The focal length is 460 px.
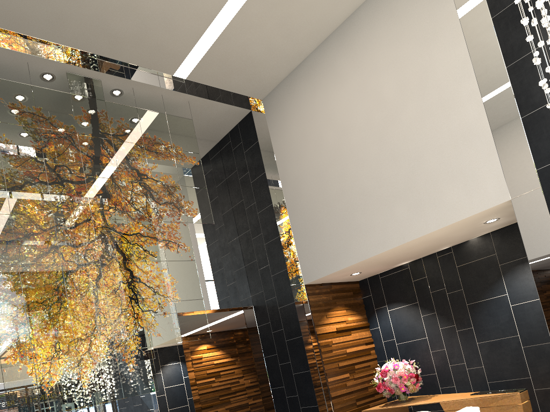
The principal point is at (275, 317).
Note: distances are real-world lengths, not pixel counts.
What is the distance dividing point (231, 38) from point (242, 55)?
0.39 metres

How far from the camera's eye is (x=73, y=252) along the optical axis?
5523mm

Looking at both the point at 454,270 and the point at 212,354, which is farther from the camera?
the point at 212,354

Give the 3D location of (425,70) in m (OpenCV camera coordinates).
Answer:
(1.74, -2.87, 5.38)

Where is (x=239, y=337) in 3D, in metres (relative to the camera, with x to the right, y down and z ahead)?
(-0.87, 0.51, 11.51)

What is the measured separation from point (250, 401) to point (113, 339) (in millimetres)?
6105

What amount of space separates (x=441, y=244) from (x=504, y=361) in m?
1.80

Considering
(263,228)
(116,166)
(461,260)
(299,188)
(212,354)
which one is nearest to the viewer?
(116,166)

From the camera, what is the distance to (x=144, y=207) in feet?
20.5

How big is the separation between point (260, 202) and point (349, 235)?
206 cm

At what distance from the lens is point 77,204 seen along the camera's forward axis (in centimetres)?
568

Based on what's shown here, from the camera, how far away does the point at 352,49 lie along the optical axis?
6.12 m

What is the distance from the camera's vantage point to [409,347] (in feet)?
24.2

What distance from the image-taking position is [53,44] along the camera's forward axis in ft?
18.1

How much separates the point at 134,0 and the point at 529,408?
651cm

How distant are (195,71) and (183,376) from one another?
4419 millimetres

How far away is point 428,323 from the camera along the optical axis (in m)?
7.08

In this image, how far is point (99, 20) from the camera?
17.5ft

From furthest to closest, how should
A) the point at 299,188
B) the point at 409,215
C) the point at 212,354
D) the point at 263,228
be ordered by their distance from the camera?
1. the point at 212,354
2. the point at 263,228
3. the point at 299,188
4. the point at 409,215

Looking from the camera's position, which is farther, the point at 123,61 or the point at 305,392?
the point at 305,392

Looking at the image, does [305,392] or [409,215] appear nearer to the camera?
[409,215]

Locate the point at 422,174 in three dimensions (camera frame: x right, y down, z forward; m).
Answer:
(1.76, -1.70, 5.52)

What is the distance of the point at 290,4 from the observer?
570cm
